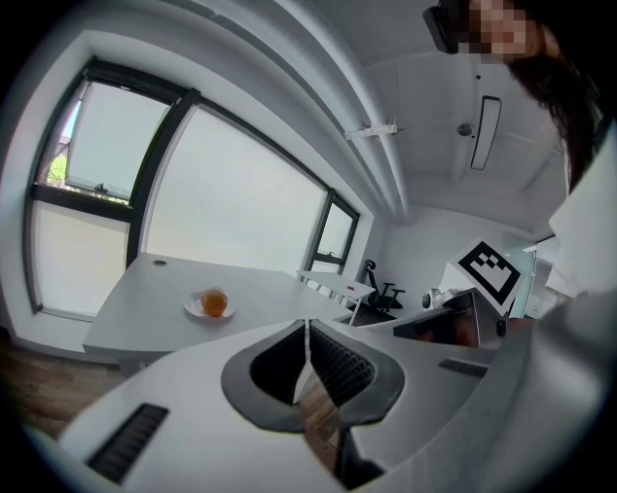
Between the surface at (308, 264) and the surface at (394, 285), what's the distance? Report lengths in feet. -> 5.3 ft
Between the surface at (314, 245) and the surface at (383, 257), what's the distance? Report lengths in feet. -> 5.0 ft
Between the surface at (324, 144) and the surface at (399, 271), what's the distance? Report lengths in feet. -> 6.6 ft
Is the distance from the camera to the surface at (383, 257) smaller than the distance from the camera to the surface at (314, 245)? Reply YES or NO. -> NO
